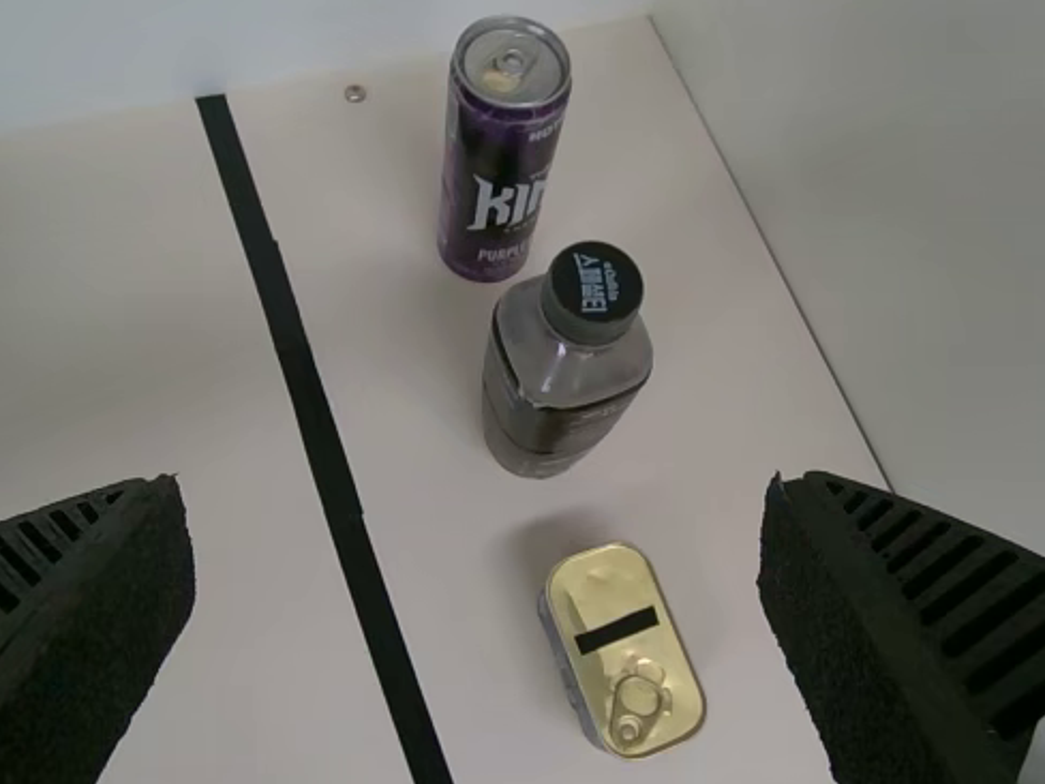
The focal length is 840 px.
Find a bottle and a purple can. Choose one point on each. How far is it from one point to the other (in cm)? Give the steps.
Bottle: at (570, 358), depth ≈ 35.4 cm
Purple can: at (508, 65), depth ≈ 38.5 cm
Gap in the image plane ≈ 14.1 cm
Depth gap = 38.5 - 35.4 = 3.1 cm
Total distance = √(gap in the image plane² + depth gap²) = √(14.1² + 3.1²) = 14.4 cm
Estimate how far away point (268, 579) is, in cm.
43.8
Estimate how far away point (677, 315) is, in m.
0.530
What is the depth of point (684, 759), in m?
0.439
